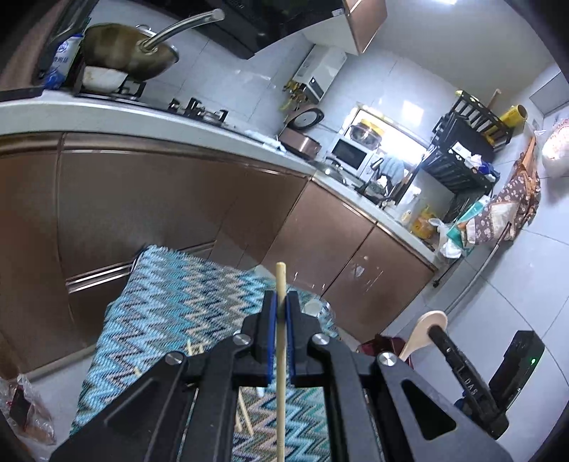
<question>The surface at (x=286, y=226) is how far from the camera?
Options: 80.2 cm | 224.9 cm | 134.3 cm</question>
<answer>134.3 cm</answer>
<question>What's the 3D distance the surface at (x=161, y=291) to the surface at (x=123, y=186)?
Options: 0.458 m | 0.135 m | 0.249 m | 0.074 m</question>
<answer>0.249 m</answer>
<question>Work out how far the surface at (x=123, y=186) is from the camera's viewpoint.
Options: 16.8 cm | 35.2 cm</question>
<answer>35.2 cm</answer>
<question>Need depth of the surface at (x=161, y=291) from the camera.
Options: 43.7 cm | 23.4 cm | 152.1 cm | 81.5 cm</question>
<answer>43.7 cm</answer>
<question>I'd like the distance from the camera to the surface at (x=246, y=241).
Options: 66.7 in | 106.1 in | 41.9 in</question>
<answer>41.9 in</answer>
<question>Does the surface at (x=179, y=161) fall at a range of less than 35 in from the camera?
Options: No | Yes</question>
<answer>Yes</answer>
